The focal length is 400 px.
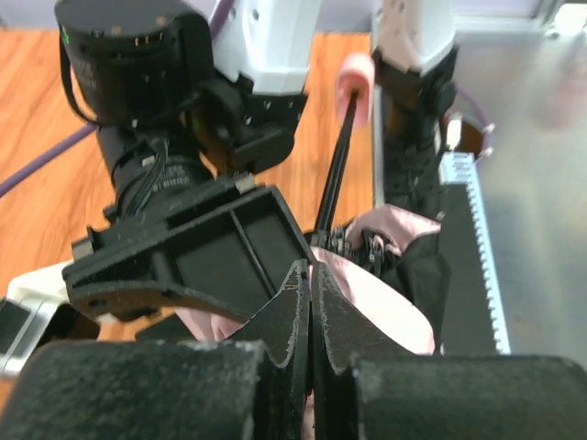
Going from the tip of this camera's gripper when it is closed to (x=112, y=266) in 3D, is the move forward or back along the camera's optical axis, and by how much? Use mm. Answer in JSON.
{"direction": "forward", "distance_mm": 26}

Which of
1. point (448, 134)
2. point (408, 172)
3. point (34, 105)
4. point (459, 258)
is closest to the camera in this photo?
point (459, 258)

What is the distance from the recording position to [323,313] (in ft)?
0.31

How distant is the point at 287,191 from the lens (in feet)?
1.65

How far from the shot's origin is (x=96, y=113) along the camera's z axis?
8.69 inches

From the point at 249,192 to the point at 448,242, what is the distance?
0.32m

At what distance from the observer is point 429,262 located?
0.19 m

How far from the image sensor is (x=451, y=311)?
1.313ft

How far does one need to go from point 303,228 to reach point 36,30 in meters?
0.65

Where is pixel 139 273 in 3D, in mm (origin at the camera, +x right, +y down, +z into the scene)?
(-69, 24, 182)

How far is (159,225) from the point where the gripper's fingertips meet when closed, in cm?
8.0

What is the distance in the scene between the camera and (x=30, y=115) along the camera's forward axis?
0.61m

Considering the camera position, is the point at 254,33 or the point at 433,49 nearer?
the point at 254,33

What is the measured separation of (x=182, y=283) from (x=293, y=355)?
12.2cm

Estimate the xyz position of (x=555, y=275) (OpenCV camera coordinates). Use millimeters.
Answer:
(286, 61, 414)

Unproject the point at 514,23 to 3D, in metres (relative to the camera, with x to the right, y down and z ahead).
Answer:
(0.387, -0.345, 0.671)

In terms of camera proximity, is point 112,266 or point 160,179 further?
point 160,179

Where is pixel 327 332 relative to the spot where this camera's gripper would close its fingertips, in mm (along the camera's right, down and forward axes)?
(0, 5, -65)

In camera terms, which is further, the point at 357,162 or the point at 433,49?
the point at 357,162

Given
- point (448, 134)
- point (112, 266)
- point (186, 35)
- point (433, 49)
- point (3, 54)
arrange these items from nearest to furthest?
point (112, 266) → point (186, 35) → point (433, 49) → point (448, 134) → point (3, 54)

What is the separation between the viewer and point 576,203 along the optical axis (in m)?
0.46

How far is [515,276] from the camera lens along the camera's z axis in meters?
0.42

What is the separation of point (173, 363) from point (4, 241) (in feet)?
1.86

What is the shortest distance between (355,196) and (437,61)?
0.18 metres

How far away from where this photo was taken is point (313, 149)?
1.767 feet

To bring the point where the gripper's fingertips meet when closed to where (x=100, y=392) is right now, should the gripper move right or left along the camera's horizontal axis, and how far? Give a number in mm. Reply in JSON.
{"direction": "left", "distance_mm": 22}

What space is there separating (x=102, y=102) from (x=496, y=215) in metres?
0.43
